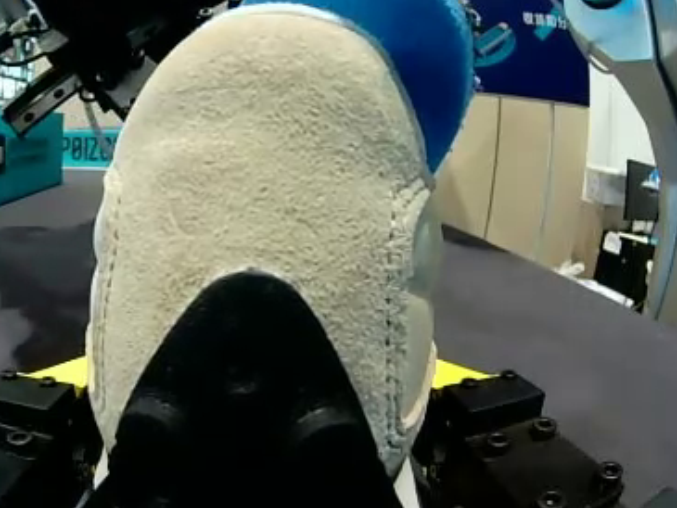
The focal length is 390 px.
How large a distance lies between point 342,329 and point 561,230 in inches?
117.99

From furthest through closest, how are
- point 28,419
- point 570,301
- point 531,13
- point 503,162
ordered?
point 503,162 > point 531,13 > point 570,301 > point 28,419

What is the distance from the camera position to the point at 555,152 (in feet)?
7.70

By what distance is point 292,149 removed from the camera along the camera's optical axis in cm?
6.0

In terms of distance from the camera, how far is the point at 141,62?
0.13m

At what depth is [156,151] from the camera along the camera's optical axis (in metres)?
0.06

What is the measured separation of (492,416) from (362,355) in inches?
1.45

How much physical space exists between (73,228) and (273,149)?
0.38m

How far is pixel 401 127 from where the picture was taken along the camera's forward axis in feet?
0.22

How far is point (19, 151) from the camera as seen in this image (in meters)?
0.41

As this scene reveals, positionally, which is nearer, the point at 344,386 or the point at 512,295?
the point at 344,386

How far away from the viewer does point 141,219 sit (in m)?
0.06

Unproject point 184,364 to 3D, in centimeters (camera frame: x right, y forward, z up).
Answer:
(-2.2, 5.4, -1.7)

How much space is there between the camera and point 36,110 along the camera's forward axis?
0.11m

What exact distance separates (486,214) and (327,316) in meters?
2.61

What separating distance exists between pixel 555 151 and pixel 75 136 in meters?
2.81

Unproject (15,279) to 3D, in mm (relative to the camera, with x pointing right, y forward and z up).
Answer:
(-215, 200, -25)

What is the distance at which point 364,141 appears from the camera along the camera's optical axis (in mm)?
63

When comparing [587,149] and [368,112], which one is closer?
[368,112]

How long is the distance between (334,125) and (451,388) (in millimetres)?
64

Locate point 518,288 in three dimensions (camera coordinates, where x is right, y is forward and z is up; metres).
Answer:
(0.156, 0.312, -0.033)

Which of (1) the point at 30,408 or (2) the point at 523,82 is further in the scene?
(2) the point at 523,82

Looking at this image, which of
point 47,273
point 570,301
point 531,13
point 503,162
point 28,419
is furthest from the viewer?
point 503,162
